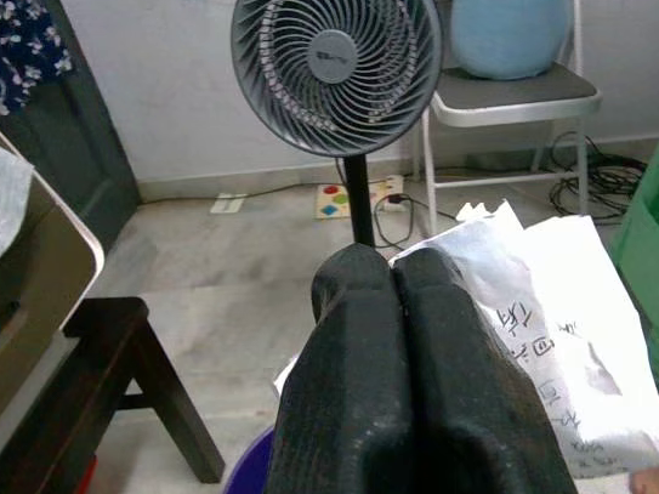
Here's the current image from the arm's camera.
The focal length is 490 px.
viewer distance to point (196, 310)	49 inches
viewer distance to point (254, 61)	24 inches
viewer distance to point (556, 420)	4 inches
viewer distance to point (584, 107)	42 inches
